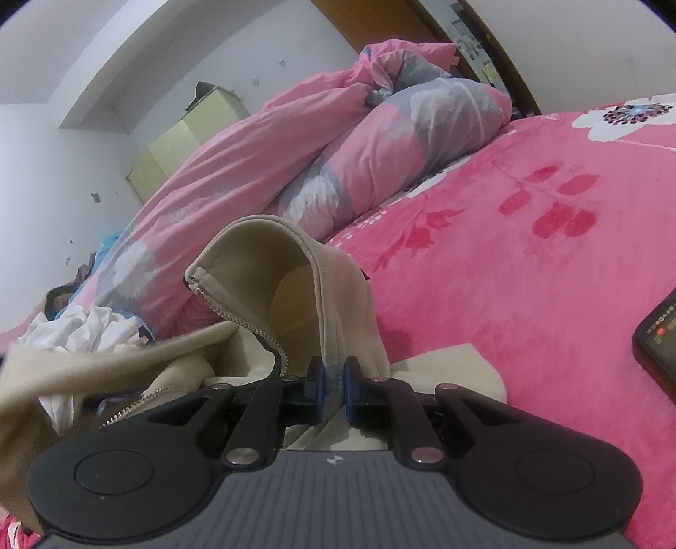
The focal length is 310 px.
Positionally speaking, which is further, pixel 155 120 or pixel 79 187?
pixel 155 120

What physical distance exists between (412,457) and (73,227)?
2196 millimetres

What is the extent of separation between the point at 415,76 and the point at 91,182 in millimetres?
2272

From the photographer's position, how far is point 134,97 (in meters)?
2.142

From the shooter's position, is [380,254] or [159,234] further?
[159,234]

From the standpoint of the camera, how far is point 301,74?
210.3cm

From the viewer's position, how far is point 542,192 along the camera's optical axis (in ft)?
0.812

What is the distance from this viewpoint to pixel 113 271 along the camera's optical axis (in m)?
0.564

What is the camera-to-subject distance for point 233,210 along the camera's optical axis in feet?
1.929

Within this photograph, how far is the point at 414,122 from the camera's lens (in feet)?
1.833

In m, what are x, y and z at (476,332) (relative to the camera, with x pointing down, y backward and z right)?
(0.024, -0.160, 0.077)

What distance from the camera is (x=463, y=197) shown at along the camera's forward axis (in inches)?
15.20

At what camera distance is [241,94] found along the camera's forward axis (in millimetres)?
2189

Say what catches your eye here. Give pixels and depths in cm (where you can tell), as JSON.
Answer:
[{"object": "beige zip-up hoodie", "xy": [271, 270]}, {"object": "pink bed", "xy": [528, 262], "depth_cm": 17.8}]

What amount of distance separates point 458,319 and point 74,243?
81.75 inches

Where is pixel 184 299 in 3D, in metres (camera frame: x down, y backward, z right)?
(0.023, -0.616, -0.326)

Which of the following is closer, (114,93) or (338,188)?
(338,188)

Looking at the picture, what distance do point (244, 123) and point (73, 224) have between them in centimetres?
170.6
